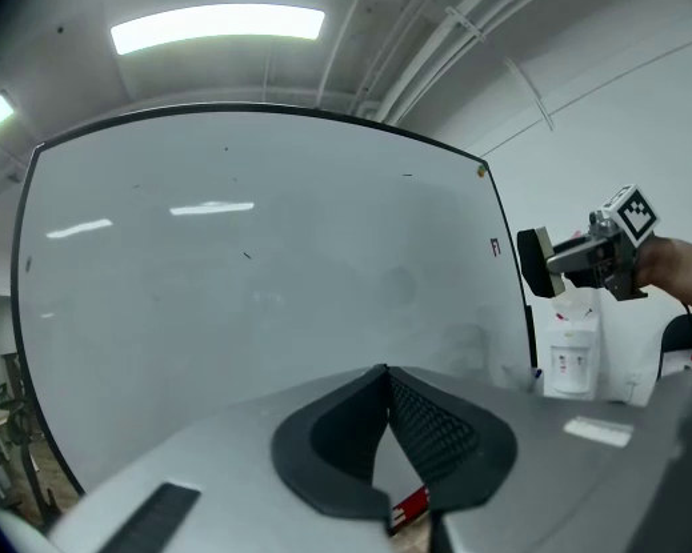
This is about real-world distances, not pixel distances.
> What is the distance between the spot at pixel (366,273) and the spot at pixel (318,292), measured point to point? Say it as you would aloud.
Nine centimetres.
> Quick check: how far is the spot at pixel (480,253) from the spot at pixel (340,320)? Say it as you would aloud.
Forty-three centimetres.
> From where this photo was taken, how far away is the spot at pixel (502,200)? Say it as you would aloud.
One hundred nineteen centimetres.
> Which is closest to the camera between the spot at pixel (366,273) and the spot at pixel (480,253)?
The spot at pixel (366,273).
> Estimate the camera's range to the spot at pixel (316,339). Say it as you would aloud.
Twenty-eight centimetres.
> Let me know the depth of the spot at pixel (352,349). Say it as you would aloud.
Thirty centimetres.
